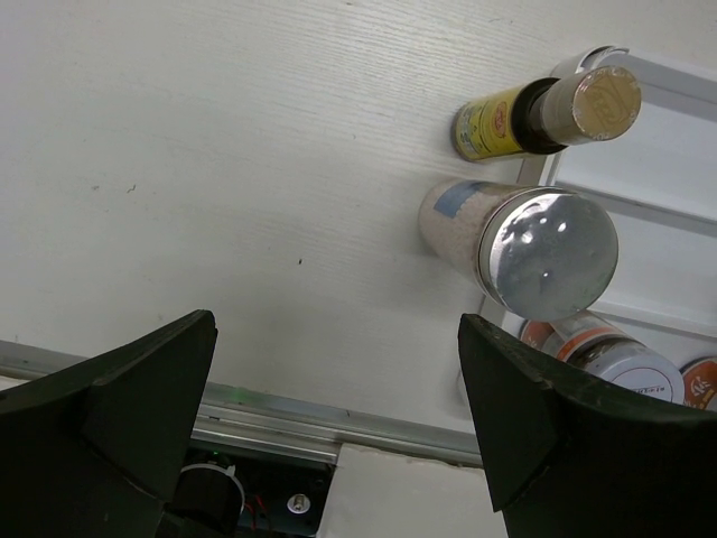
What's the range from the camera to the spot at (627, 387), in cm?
25.3 cm
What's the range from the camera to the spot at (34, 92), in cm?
29.6 cm
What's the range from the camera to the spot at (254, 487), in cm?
37.0 cm
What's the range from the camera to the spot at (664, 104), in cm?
30.6 cm
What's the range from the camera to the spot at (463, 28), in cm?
29.8 cm
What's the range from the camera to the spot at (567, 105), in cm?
17.1 cm
